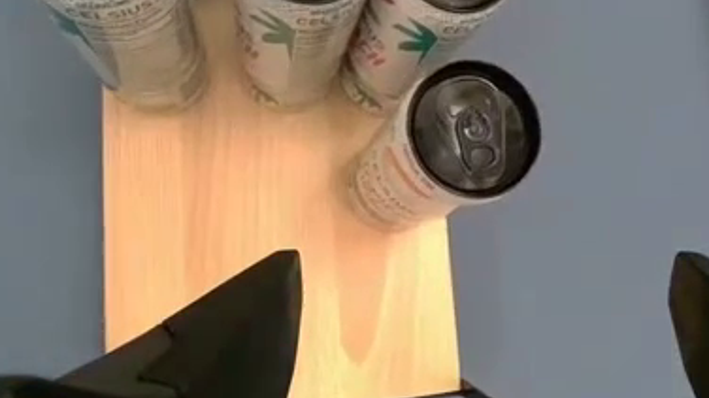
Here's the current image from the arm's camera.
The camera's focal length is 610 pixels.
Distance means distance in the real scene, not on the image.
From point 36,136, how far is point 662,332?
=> 0.459 m
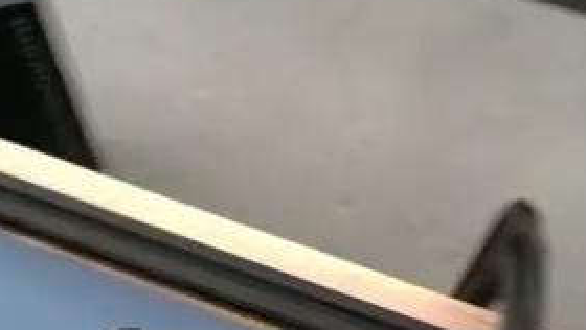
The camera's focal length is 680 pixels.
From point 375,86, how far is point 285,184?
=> 0.315 m
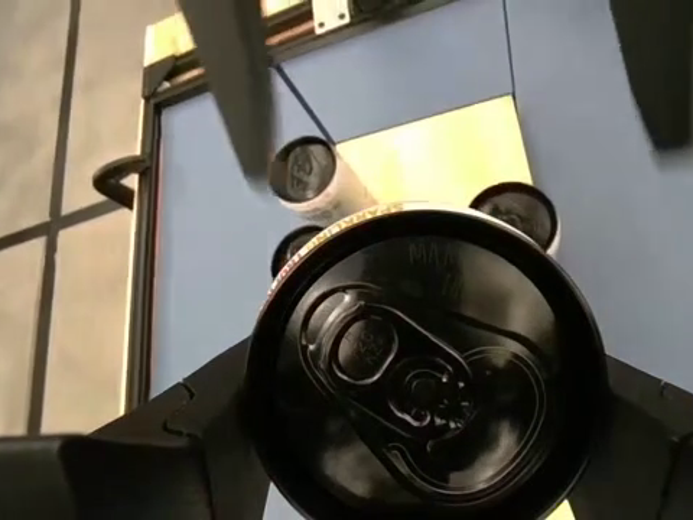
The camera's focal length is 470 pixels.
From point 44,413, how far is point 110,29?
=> 1.822 m
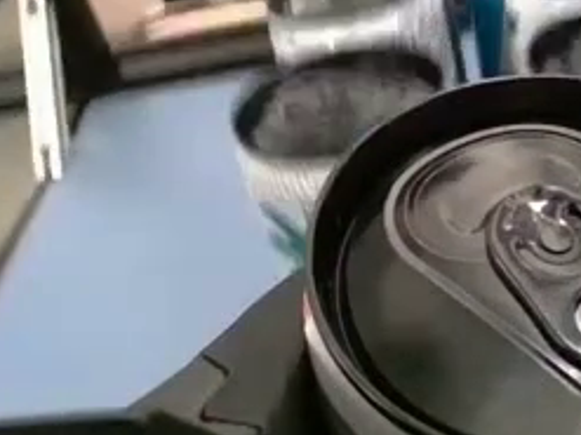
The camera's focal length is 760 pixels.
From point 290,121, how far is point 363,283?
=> 0.111 m
